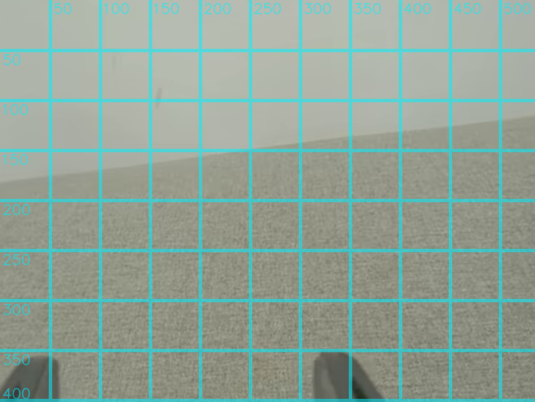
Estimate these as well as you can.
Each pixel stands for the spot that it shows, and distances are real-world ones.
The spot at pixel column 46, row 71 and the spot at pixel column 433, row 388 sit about 0.495 m from each other.
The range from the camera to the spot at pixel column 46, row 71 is 0.601 m.
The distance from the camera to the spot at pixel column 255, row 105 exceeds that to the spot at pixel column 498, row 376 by 0.396 m.
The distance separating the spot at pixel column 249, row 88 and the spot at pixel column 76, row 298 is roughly 0.356 m.
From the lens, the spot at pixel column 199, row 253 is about 0.311 m away.
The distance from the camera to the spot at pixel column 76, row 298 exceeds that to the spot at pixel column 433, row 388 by 0.073 m.
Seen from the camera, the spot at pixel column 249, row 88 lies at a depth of 0.607 m.
